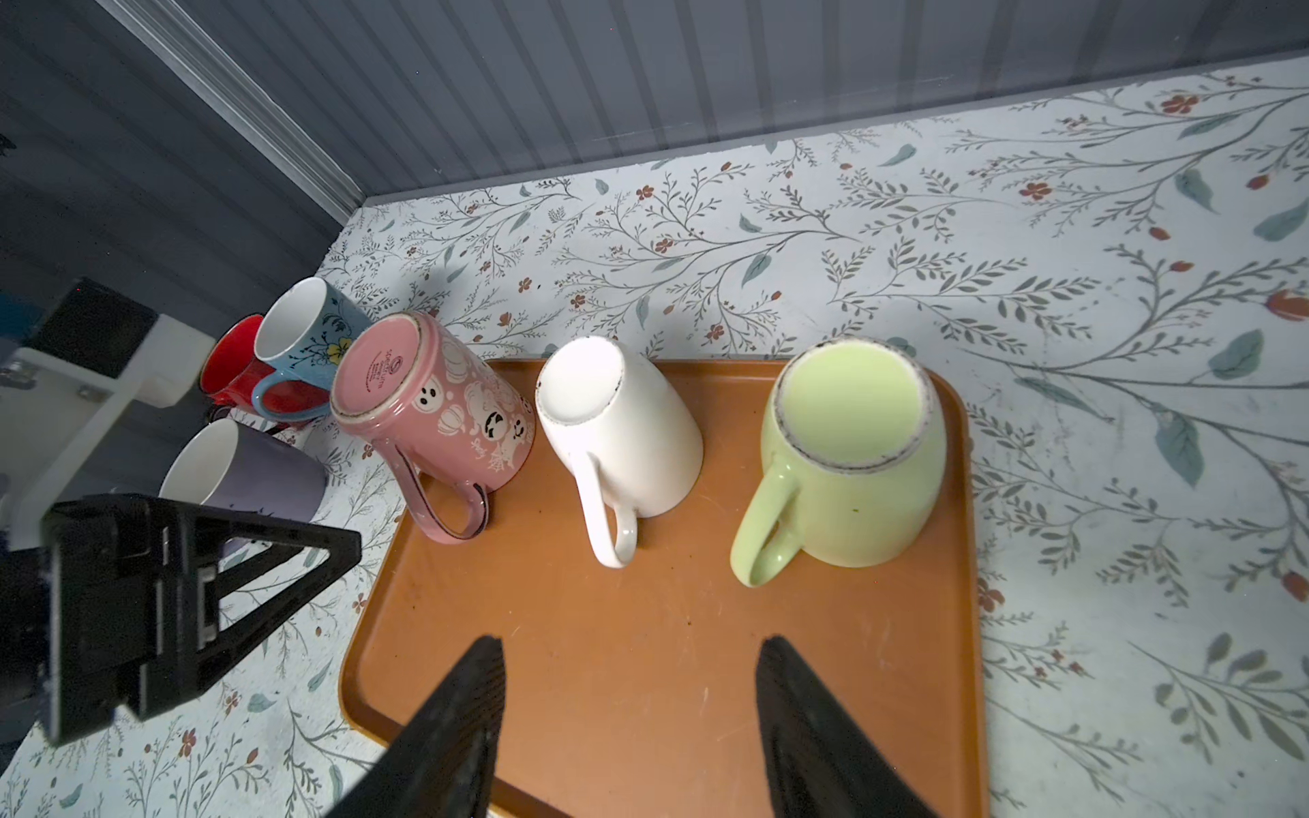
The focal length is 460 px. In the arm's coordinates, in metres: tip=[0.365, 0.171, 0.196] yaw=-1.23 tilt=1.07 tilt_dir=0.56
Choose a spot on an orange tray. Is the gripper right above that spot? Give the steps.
Orange tray: at (629, 734)
Going straight down, the gripper lands at: (761, 693)
Offset right in the picture ≈ -0.073 m
Offset up in the picture ≈ -0.018 m
Picture right, in the arm's axes = (cos(yaw), sin(yaw)) = (cos(-1.23), sin(-1.23)) = (0.334, -0.942)
Picture up, in the arm's axes = (-sin(yaw), cos(yaw)) = (0.942, 0.334)
Move = offset right × picture right + offset up × picture up = -0.073 × (0.334, -0.942) + (-0.018) × (0.942, 0.334) = (-0.041, 0.063) m
Goal = tip + move = (0.365, 0.171) + (-0.041, 0.063) = (0.324, 0.234) m
Distance to move = √((-0.041)² + 0.063²) = 0.075 m
Lined up (within 0.02 m)? 0.075 ≥ 0.02, so no
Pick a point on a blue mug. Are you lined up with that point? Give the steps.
Blue mug: at (316, 322)
Going straight down, the gripper lands at: (761, 693)
Offset right in the picture ≈ -0.311 m
Offset up in the picture ≈ 0.243 m
Picture right, in the arm's axes = (cos(yaw), sin(yaw)) = (cos(-1.23), sin(-1.23)) = (0.334, -0.942)
Picture up, in the arm's axes = (-sin(yaw), cos(yaw)) = (0.942, 0.334)
Move = offset right × picture right + offset up × picture up = -0.311 × (0.334, -0.942) + 0.243 × (0.942, 0.334) = (0.125, 0.374) m
Goal = tip + move = (0.365, 0.171) + (0.125, 0.374) = (0.490, 0.545) m
Distance to move = √(0.125² + 0.374²) = 0.394 m
Lined up (within 0.02 m)? 0.394 ≥ 0.02, so no
